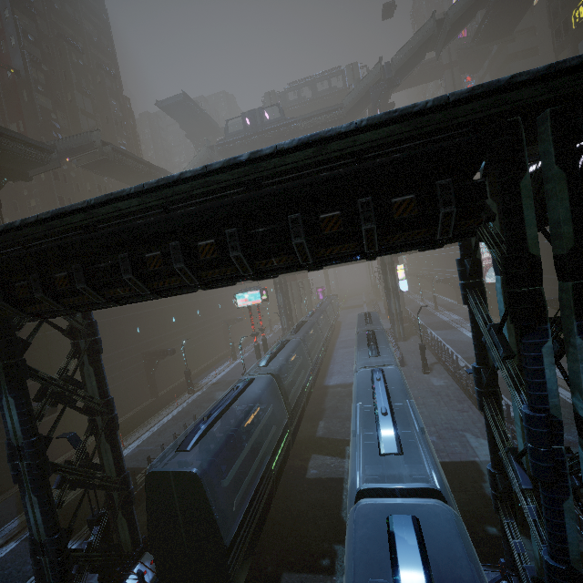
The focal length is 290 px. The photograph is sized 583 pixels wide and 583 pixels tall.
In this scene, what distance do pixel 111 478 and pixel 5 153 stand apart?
25.9 meters

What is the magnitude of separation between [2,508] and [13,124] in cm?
4015

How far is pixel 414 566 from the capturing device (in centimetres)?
456

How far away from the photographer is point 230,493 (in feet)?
40.9

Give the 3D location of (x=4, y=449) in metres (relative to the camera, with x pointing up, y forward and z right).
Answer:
(-9.86, 18.19, -17.93)

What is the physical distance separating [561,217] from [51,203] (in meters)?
44.5

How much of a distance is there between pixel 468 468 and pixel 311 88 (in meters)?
62.4

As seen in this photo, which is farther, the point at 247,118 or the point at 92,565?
the point at 247,118

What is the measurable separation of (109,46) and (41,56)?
19.0 m

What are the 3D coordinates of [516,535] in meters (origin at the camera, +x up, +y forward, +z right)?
(-6.79, 8.12, 6.26)

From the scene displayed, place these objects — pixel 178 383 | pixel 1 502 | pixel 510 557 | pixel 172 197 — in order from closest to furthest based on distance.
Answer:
pixel 172 197 < pixel 510 557 < pixel 1 502 < pixel 178 383

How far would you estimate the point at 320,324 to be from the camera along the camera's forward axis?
1474 inches

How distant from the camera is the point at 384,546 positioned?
6.44 m

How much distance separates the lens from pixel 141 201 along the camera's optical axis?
240 inches

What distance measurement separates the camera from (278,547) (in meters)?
12.2

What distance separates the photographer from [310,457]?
58.5 feet

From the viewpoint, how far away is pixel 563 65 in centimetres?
370

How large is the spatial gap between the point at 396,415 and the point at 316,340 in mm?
21671

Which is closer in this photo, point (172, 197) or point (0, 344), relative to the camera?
point (172, 197)

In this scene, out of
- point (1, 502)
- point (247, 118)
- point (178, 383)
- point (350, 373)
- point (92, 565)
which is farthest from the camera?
point (247, 118)

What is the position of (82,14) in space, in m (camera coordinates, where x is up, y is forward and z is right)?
(42.43, 44.59, -31.98)

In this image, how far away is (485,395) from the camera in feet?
26.0

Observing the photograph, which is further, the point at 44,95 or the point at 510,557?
the point at 44,95
